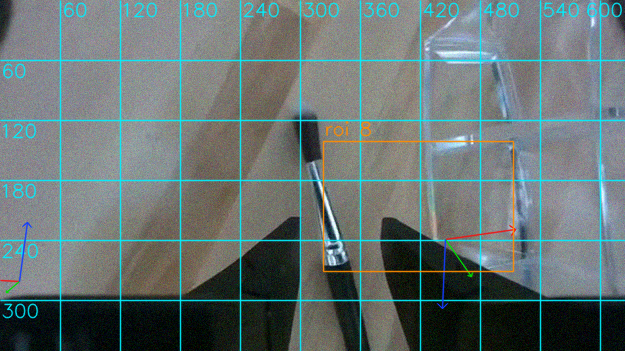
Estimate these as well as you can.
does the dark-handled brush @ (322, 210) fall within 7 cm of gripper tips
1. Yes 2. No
1
